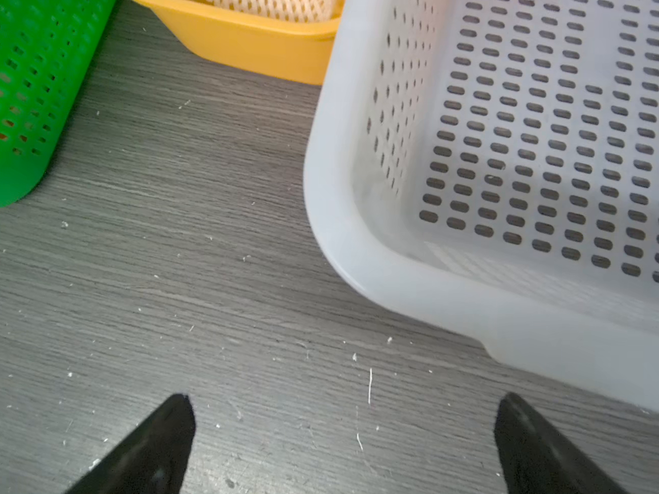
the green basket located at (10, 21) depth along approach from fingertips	12 centimeters.
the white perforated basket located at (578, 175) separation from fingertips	18 centimeters.
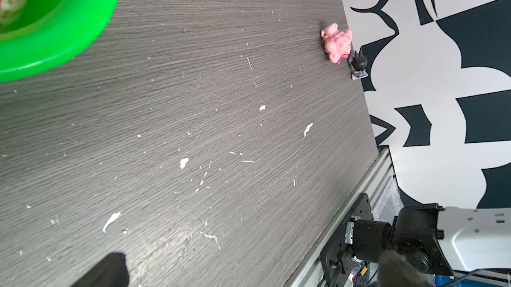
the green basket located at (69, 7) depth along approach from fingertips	6 centimeters.
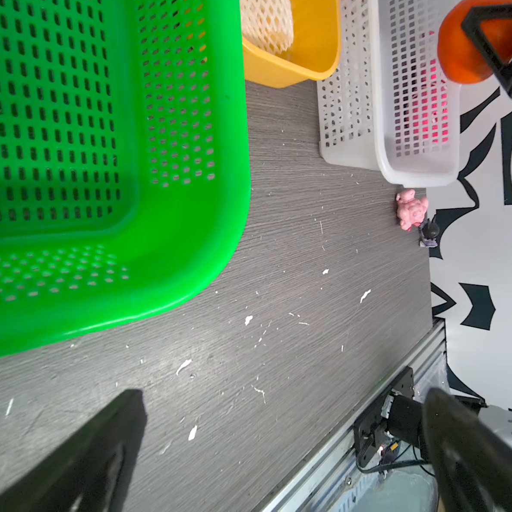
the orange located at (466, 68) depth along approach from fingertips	25 centimeters.
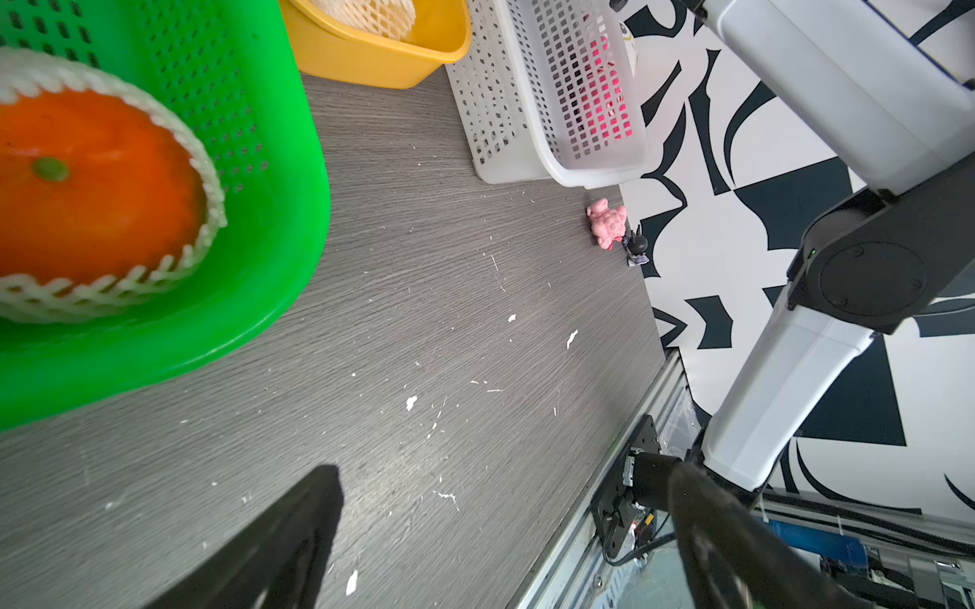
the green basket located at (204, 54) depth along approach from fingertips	11 centimeters.
